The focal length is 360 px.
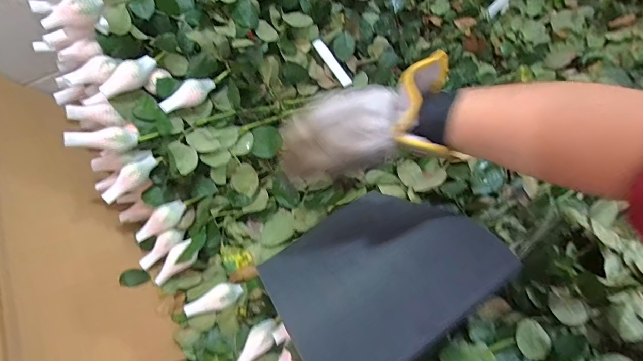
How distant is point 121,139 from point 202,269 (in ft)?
0.73

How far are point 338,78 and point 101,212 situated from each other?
1.435 ft

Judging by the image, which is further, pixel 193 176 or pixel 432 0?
pixel 432 0

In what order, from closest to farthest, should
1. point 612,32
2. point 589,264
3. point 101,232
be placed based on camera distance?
1. point 589,264
2. point 101,232
3. point 612,32

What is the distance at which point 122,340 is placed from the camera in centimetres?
44.9

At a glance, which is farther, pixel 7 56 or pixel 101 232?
pixel 7 56

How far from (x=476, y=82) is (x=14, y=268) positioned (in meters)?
0.72

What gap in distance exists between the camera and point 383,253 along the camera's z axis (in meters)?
0.38

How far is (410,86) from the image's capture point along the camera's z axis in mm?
284

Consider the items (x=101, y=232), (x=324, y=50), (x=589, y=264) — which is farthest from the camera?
(x=324, y=50)

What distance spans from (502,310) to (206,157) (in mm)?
442

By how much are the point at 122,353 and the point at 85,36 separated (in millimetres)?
427

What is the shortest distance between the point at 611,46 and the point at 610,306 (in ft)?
1.82

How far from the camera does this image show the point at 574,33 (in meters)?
0.73

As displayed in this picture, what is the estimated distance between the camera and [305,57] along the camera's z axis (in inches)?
23.52

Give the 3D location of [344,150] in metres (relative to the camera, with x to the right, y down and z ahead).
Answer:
(0.021, -0.027, 0.326)

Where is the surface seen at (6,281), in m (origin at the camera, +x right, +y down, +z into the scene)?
(-0.342, 0.110, 0.390)

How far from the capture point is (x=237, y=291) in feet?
1.74

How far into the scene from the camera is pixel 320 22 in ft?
2.13

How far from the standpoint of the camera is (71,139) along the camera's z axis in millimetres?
457

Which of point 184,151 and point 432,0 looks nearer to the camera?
point 184,151

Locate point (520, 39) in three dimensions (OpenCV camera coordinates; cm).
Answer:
(41.8, -29.5, 75.2)

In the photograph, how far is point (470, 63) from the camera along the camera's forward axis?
0.68 metres
